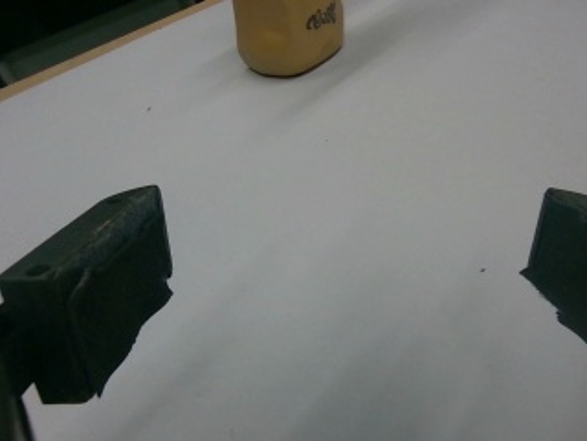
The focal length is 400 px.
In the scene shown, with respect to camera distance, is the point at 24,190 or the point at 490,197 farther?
the point at 24,190

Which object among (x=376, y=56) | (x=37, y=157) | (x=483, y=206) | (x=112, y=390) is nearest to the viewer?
(x=112, y=390)

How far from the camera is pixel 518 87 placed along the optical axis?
0.237 m

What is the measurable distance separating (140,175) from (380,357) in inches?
6.87

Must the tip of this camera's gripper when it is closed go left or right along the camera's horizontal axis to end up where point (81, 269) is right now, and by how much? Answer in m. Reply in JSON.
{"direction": "left", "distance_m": 0.054}

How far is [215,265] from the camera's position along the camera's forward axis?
0.178 metres

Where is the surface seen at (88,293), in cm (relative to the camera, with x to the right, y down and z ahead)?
(-3.5, 1.2, 7.1)

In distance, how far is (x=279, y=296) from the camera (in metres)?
0.160

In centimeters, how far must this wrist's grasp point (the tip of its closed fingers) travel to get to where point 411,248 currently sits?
6.4

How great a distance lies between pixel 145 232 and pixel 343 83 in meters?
0.223

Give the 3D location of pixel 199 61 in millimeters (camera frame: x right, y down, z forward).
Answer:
(-80, -137, 348)

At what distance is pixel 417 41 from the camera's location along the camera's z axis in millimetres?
304

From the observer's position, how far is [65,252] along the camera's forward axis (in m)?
0.072

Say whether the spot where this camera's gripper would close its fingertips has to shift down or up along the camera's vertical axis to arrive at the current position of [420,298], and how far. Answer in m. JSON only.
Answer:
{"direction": "down", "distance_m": 0.027}

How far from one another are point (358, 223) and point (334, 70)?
15.7 cm

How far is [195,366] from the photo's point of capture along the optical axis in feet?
0.478

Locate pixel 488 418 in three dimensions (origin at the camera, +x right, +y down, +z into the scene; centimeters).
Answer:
(5.8, 5.9, 11.4)

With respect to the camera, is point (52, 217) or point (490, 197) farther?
point (52, 217)

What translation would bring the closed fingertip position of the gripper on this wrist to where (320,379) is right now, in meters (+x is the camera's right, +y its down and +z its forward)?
(-0.009, 0.051, 0.023)

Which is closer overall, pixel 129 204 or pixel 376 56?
pixel 129 204

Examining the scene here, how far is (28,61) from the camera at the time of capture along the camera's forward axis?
1.463 m

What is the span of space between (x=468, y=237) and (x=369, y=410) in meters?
0.083

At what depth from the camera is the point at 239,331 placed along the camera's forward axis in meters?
0.152

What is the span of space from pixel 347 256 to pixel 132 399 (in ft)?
0.313

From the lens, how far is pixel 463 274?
0.497 feet

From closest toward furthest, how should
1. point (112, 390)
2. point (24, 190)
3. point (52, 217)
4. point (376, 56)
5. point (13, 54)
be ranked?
point (112, 390) → point (52, 217) → point (24, 190) → point (376, 56) → point (13, 54)

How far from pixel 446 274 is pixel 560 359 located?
4.7 centimetres
